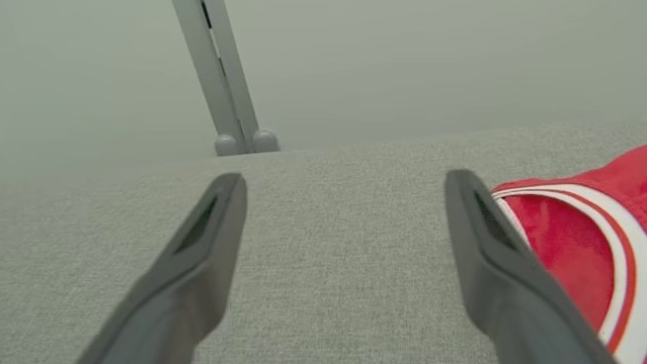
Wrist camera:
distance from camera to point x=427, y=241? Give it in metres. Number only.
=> 0.323
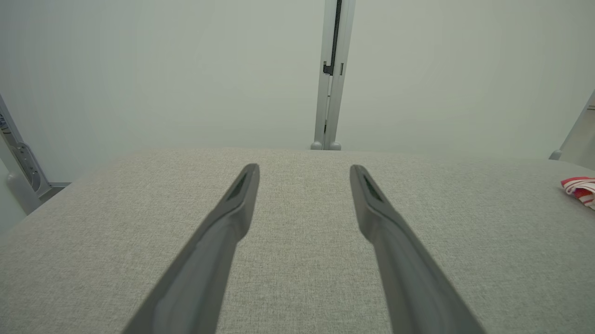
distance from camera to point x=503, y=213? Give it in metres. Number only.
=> 0.304
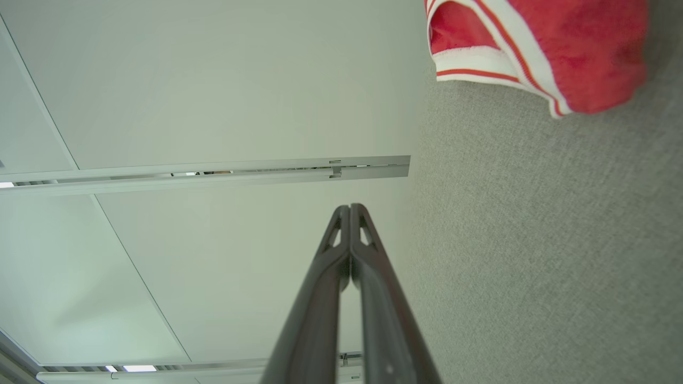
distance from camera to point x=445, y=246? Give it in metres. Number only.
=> 0.306
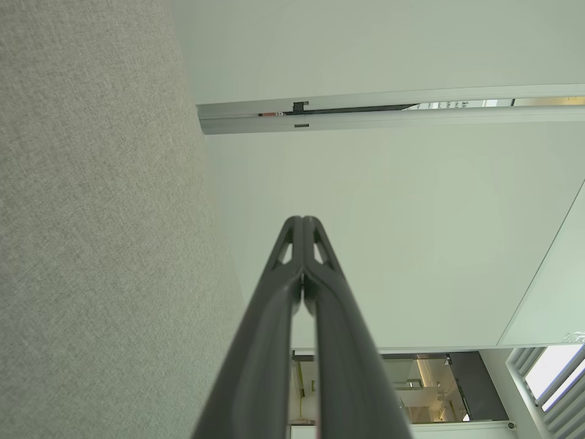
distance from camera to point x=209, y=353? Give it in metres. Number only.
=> 0.380
